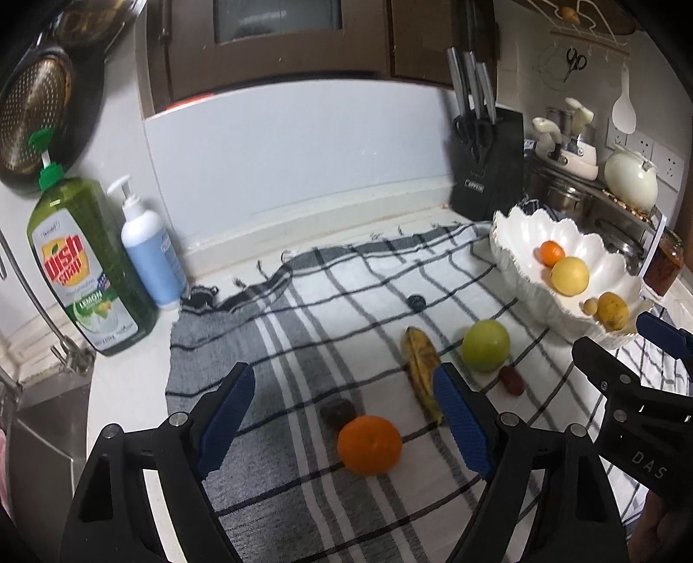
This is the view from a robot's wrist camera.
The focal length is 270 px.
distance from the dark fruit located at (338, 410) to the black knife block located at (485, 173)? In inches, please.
17.8 inches.
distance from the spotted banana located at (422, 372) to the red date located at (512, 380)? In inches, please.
3.6 inches.
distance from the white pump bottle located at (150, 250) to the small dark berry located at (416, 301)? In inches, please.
12.4 inches.
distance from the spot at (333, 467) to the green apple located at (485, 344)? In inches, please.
6.5 inches.
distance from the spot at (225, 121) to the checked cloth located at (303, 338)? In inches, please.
11.4 inches.
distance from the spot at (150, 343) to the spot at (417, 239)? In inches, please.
16.1 inches.
